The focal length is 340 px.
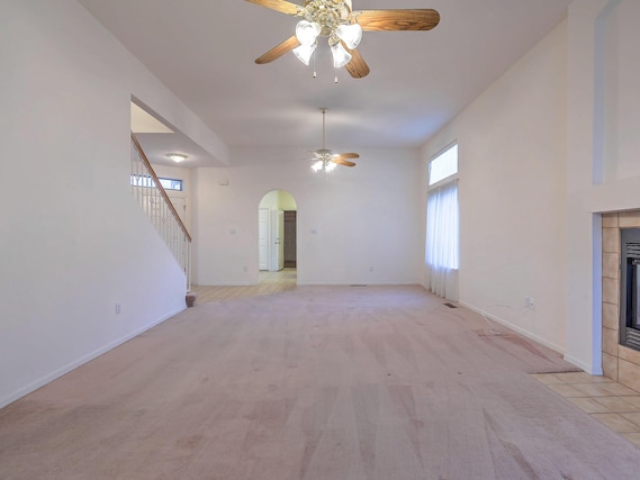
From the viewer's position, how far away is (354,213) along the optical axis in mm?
7811

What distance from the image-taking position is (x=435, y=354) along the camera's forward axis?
10.4 feet

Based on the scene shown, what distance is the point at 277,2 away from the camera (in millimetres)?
2179

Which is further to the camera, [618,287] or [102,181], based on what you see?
[102,181]

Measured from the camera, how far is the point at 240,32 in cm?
329

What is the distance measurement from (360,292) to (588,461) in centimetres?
508

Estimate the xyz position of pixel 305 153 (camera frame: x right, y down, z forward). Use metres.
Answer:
(-0.32, -1.94, 7.70)

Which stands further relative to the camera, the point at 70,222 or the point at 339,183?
the point at 339,183

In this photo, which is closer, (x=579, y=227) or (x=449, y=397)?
(x=449, y=397)

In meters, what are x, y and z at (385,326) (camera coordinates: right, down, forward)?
(0.80, 1.05, 4.16)

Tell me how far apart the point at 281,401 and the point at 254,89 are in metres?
3.86

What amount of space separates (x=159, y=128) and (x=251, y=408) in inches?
184

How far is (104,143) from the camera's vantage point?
10.9 feet

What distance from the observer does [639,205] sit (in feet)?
7.39

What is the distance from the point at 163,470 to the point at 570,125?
3.74 meters

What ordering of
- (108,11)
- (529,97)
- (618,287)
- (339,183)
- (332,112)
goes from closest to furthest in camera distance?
(618,287) → (108,11) → (529,97) → (332,112) → (339,183)

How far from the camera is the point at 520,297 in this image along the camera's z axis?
3798mm

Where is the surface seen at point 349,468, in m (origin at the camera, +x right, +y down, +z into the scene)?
(0.14, 1.09, 1.64)

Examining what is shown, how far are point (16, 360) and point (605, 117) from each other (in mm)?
4629

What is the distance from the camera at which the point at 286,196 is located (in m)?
11.5

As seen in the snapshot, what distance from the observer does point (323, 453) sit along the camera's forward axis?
175 centimetres

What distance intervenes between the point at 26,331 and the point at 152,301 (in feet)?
6.03

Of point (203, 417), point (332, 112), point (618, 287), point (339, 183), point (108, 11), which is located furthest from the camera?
point (339, 183)
